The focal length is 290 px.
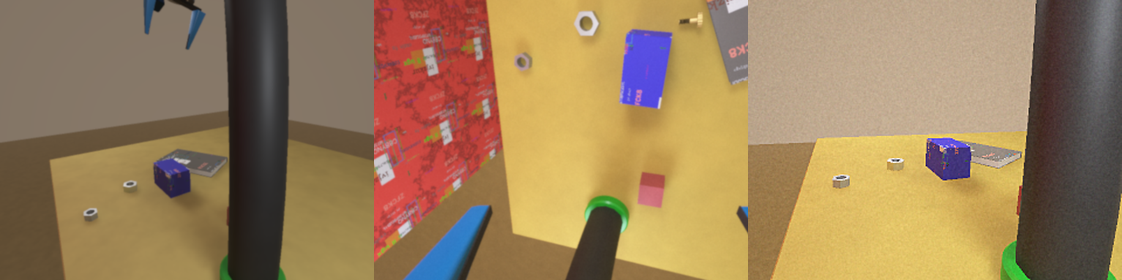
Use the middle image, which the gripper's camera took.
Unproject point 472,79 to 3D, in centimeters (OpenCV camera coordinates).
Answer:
(-25.3, -17.8, 86.9)

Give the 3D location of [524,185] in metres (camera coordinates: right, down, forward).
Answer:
(-0.075, 0.096, 0.620)

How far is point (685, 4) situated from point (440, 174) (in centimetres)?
71.1

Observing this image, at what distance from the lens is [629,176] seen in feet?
1.702

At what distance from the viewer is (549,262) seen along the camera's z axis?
2020mm

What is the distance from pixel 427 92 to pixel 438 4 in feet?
0.676

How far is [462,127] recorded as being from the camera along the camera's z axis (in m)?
0.861

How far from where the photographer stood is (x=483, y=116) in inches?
37.44

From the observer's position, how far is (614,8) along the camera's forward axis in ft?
1.328

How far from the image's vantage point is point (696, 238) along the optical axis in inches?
20.81

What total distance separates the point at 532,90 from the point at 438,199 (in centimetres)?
48.1

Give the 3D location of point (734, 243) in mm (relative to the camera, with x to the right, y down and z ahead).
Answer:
(328, 198, 504)

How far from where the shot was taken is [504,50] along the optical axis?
1.632 feet

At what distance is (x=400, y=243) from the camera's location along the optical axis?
2546 mm

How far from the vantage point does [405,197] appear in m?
0.713

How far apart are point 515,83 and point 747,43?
0.366 meters
